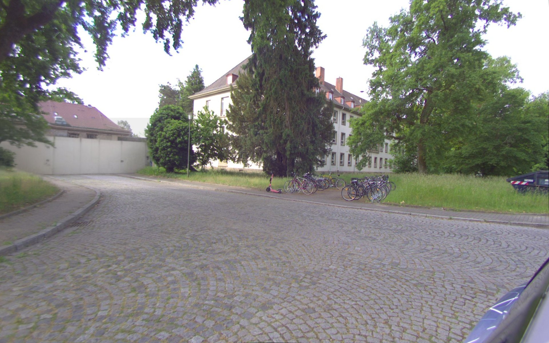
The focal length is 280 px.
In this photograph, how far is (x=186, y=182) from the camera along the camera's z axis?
2134cm

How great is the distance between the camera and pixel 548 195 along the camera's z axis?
11.9m

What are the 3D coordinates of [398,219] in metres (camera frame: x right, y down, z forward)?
(3.80, 1.47, 8.46)

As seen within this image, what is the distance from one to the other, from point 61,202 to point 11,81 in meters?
8.39

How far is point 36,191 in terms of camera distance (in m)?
10.5

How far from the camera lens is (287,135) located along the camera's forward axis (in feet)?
68.5

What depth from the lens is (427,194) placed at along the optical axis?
12.5m

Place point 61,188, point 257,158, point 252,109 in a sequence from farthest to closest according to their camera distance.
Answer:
point 252,109, point 257,158, point 61,188

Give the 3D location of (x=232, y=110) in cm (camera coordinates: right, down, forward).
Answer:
(-307, -444, 2255)

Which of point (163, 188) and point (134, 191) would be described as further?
point (163, 188)

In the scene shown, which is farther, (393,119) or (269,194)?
(393,119)

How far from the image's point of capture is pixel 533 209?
11.1 m

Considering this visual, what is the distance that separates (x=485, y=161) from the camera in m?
37.4

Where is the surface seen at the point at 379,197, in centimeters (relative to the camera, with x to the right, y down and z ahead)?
(533, 136, 1400)

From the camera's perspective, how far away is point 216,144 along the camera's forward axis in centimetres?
3043

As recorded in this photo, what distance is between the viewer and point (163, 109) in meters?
27.9

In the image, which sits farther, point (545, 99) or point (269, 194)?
point (545, 99)

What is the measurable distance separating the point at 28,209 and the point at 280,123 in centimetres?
1622

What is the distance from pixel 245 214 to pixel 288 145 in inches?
500

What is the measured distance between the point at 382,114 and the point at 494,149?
17605 mm

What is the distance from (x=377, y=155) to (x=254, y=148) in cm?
4562

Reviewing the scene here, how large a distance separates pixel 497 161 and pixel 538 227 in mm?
34098

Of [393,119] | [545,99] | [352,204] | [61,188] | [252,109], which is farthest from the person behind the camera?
[545,99]
